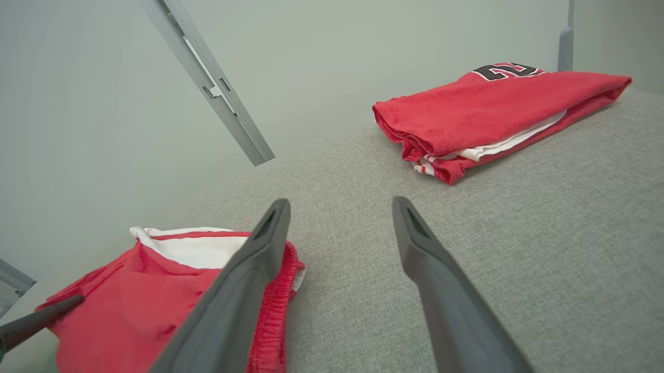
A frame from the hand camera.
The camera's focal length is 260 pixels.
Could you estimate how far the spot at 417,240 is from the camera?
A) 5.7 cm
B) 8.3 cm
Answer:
B
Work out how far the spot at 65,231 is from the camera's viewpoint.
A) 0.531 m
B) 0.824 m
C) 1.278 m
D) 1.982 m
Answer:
B
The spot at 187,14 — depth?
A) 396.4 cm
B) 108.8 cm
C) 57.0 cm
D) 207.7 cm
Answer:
C
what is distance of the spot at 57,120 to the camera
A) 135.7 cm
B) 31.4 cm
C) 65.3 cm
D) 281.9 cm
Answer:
C
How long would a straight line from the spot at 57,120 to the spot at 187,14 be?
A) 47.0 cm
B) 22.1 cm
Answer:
A
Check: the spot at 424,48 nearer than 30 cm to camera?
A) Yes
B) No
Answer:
B
